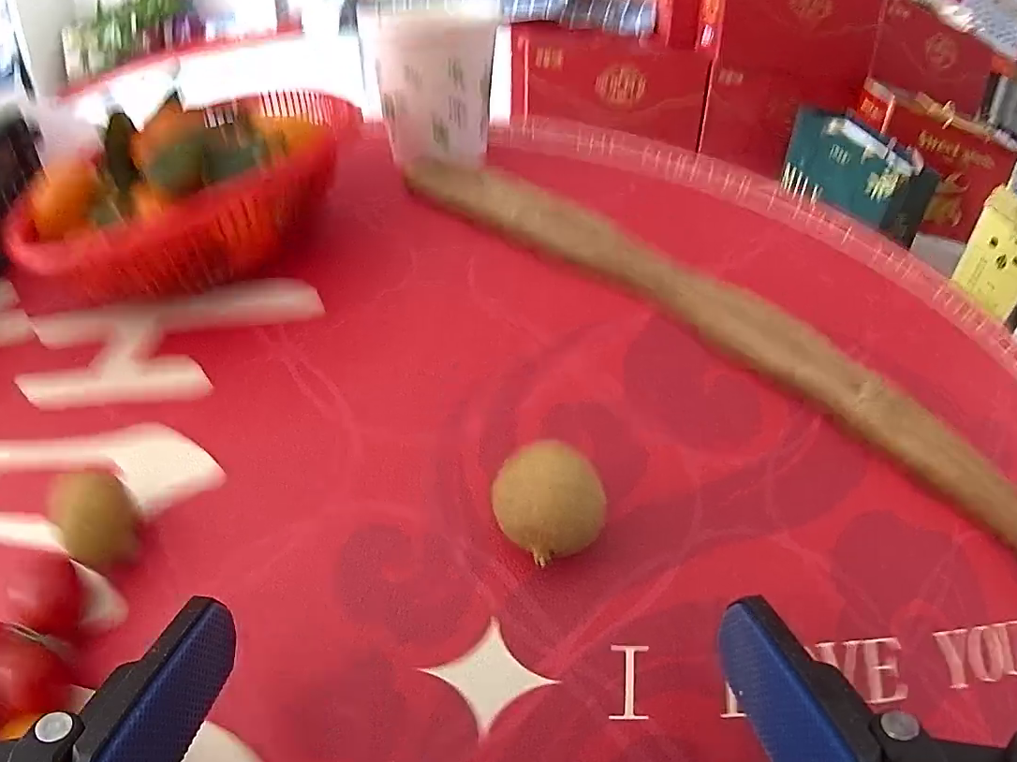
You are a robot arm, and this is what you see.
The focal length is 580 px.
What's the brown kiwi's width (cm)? 2.6 cm.
